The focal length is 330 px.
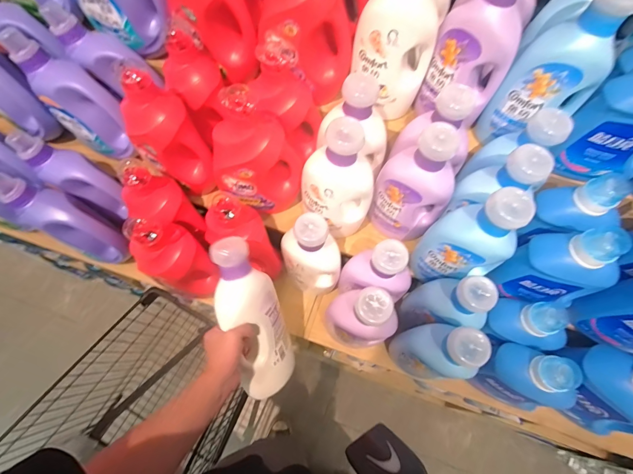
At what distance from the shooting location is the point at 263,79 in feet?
2.069

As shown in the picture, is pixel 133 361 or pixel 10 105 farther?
pixel 133 361

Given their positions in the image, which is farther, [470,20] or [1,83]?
[1,83]

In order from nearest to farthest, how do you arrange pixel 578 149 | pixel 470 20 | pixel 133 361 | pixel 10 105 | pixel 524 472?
pixel 470 20 < pixel 578 149 < pixel 10 105 < pixel 133 361 < pixel 524 472

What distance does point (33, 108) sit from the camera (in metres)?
0.799

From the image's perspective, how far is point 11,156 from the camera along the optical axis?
0.840 m

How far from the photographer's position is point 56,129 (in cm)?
85.3

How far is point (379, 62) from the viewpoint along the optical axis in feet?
2.073

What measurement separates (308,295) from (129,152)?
1.870 ft

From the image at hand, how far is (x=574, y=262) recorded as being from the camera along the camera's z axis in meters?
0.566

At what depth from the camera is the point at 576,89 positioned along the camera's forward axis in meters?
0.572

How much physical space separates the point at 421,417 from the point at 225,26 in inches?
61.33

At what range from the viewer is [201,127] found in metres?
0.736

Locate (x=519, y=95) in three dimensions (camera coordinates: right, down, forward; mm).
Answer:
(373, -260, 614)

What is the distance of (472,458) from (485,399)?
768mm

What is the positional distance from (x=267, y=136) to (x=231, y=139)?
64 millimetres

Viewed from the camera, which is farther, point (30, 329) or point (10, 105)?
point (30, 329)

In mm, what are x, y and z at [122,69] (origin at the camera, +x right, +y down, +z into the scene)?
(-327, -284, 565)

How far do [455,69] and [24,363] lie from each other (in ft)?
6.837

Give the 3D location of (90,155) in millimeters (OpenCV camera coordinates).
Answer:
(-628, -228, 927)

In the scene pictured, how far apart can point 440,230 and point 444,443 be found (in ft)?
4.249

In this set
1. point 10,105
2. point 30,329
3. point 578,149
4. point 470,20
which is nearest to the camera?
point 470,20

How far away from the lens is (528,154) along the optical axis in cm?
52.5
